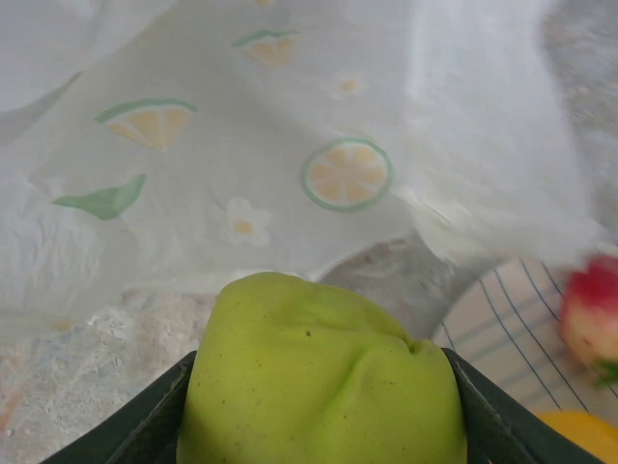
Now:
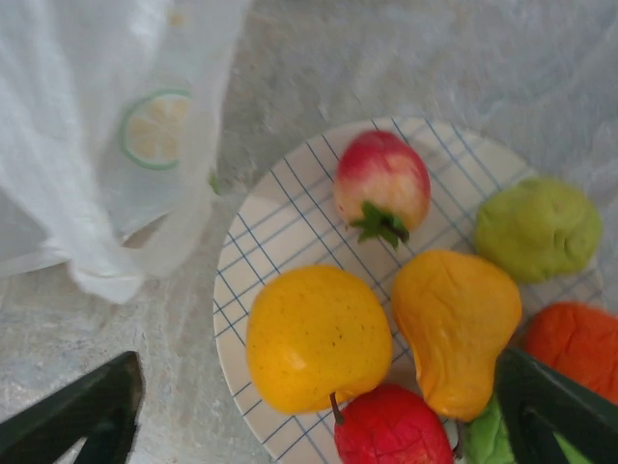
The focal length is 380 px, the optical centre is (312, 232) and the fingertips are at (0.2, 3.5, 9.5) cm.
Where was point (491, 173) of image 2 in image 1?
out of view
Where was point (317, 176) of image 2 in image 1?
[526, 295]
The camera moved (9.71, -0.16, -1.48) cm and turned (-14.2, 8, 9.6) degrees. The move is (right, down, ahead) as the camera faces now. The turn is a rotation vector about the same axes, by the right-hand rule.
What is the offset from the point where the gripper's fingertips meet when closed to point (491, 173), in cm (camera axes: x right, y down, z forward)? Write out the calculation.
In image 1: out of view, so can't triangulate
Depth by eye ≈ 26.7 cm
Right of the camera = (x − centre x) × depth / focal length = (491 − 312) × 26.7 / 380 = 12.6 cm
Down from the camera = (y − centre y) × depth / focal length = (173 − 232) × 26.7 / 380 = -4.1 cm
From the fingertips = (right, down, depth) − fingertips = (12.6, -4.1, 26.7) − (0.2, 3.5, 9.5) = (12.4, -7.6, 17.2) cm
Between the fingers? no
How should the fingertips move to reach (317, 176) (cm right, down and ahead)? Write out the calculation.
In image 1: (526, 295)
Lens distortion: small
Corrected for the turn = (526, 295) rotated by (14.2, -8, -9.6) degrees = (460, 169)
Parallax in x = 460 − 317 = 143 px
Pixels from centre = 460 − 312 = 148 px
Depth = (focal length × move right − pixels from centre × move ahead) / parallax = (380 × 9.71 − 148 × (-1.48)) / 143 = (3689.8 − (-219.04)) / 143 = 3908.84 / 143 = 27.3 cm
Right of the camera = (x − centre x) × depth / focal length = (317 − 312) × 27.3 / 380 = 0.4 cm
Down from the camera = (y − centre y) × depth / focal length = (176 − 232) × 27.3 / 380 = -4.0 cm
From the fingertips = (right, down, depth) − fingertips = (0.4, -4.0, 27.3) − (0.2, 3.5, 9.5) = (0.2, -7.5, 17.8) cm
Between the fingers? no
